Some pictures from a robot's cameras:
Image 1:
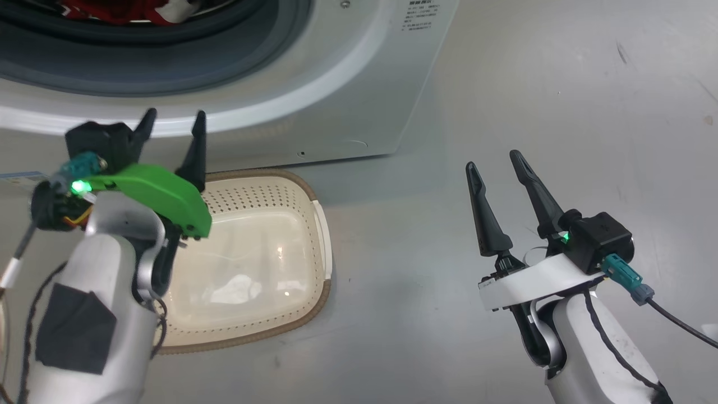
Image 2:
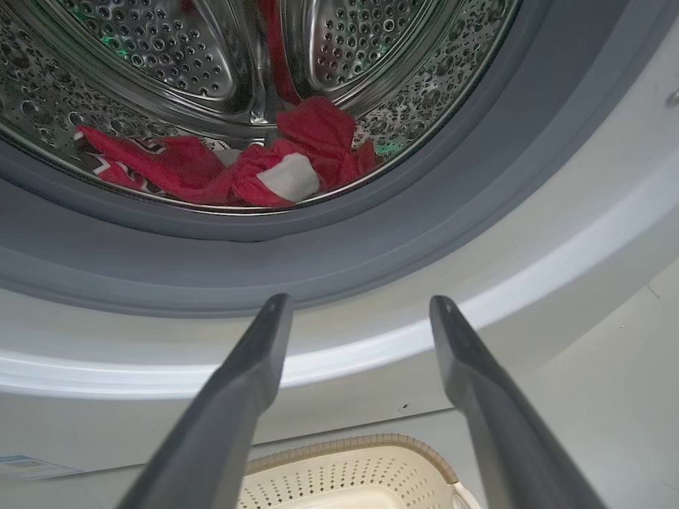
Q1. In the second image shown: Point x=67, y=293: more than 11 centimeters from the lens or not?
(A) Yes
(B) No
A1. (A)

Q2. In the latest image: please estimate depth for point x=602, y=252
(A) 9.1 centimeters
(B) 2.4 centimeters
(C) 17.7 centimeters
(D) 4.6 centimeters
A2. (C)

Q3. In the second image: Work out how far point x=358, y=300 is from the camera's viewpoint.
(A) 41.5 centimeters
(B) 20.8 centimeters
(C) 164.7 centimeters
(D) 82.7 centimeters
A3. (B)

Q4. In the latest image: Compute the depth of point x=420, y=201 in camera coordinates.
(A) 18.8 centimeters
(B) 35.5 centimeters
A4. (A)

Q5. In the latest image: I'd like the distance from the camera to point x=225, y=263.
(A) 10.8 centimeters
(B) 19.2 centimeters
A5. (B)

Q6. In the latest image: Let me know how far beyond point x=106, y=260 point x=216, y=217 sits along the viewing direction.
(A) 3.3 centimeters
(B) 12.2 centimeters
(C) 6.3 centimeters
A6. (A)

